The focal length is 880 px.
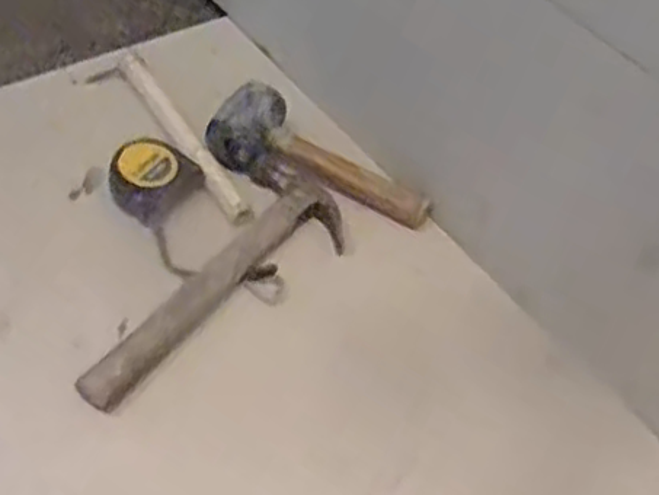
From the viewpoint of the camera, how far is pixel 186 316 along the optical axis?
2.499 feet

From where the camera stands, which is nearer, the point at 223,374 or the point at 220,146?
the point at 223,374

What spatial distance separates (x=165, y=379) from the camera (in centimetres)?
72.1

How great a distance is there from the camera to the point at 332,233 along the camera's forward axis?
859 mm

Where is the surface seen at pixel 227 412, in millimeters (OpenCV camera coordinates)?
(-83, 135, 715)

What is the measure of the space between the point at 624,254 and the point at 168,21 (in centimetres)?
67.4

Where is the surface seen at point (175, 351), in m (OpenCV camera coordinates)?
(-0.131, 0.088, 0.740)

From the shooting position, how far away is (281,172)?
0.89 metres

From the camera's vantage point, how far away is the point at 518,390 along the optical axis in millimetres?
777

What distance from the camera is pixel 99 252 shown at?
79.8cm

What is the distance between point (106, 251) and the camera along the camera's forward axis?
80.0 centimetres

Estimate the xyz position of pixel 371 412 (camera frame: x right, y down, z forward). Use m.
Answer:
(0.035, 0.139, 0.736)

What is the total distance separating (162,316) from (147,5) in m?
0.56

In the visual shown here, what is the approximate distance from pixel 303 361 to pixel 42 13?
663 mm

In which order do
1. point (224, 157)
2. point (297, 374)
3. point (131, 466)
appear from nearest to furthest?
point (131, 466)
point (297, 374)
point (224, 157)

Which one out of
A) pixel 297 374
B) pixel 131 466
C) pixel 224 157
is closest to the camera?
pixel 131 466

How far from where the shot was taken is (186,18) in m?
1.14

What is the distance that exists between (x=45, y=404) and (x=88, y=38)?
0.61 meters

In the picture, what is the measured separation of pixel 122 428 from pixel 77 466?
0.146 ft

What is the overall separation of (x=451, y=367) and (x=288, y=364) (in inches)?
5.80

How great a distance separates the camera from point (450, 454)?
0.71 metres

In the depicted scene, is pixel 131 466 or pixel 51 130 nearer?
pixel 131 466
